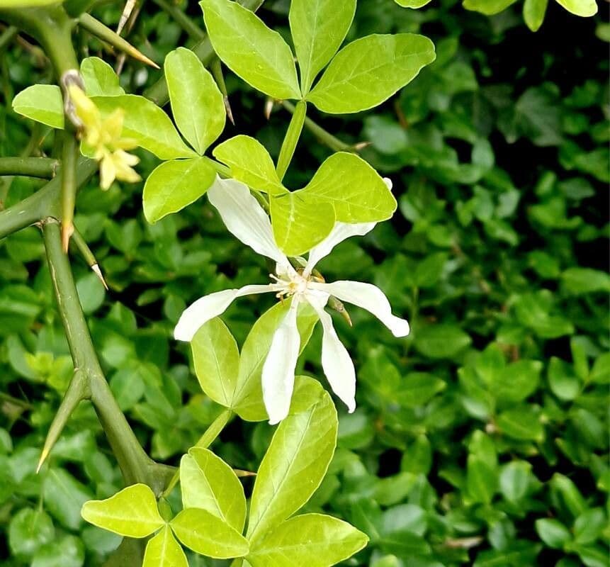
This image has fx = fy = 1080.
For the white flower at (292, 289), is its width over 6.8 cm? No
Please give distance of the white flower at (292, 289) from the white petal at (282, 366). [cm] Approximately 1.7 cm
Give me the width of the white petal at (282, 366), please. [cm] Approximately 0.6 cm
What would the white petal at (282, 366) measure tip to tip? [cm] Approximately 2.5 cm
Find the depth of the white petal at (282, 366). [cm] Approximately 20.7 cm
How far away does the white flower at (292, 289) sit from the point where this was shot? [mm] Approximately 216 mm
